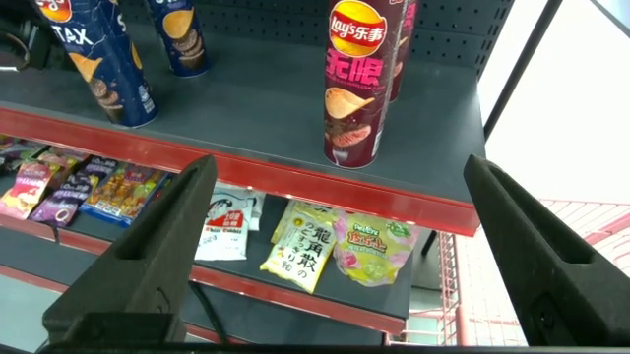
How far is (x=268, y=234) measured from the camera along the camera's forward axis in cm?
79.9

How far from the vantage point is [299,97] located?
478 mm

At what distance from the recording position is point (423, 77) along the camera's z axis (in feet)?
1.677

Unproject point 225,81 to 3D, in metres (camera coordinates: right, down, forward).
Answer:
(-0.136, -0.156, 0.513)

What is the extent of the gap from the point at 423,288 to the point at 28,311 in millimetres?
1433

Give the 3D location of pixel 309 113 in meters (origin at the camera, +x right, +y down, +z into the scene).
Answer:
(-0.004, -0.092, 0.451)

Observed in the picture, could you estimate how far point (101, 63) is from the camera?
35.8 cm

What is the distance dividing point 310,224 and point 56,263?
1005mm

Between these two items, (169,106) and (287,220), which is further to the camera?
(287,220)

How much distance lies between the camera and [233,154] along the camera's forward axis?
40.0 centimetres

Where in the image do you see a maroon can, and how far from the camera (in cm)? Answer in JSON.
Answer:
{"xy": [359, 80], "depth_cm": 28.9}

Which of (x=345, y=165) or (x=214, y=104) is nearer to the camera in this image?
(x=345, y=165)

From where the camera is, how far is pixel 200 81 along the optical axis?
1.683 ft

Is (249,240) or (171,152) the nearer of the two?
(171,152)

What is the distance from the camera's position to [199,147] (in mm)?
410

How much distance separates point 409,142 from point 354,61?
0.537ft

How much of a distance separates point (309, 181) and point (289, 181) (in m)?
0.024

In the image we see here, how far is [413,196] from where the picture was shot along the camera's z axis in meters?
0.360
